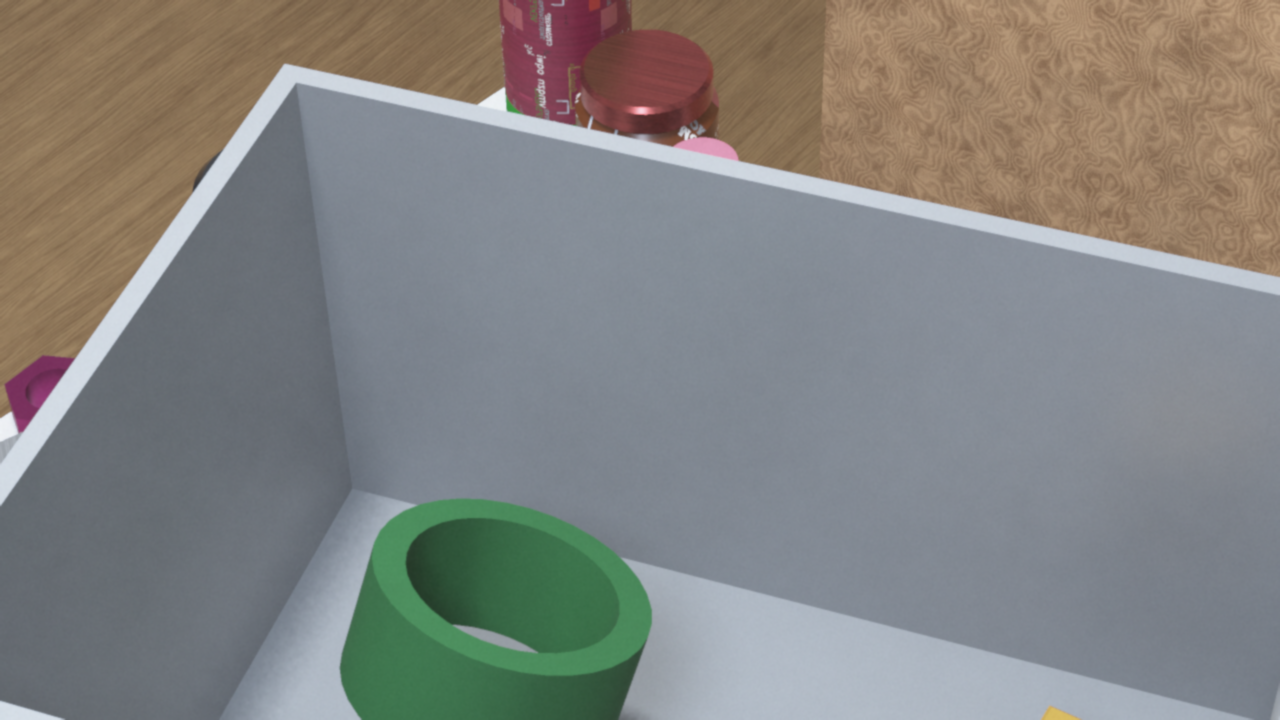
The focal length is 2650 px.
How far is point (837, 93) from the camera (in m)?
1.54
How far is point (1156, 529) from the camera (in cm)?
96.1
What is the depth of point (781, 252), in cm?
93.0
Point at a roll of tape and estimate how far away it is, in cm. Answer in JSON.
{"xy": [500, 592], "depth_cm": 95.4}
